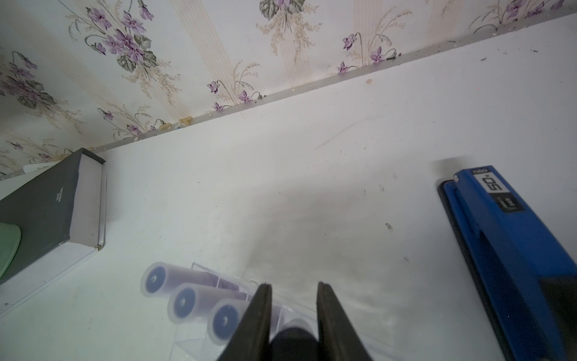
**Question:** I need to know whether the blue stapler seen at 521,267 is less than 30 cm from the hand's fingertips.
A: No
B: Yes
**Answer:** B

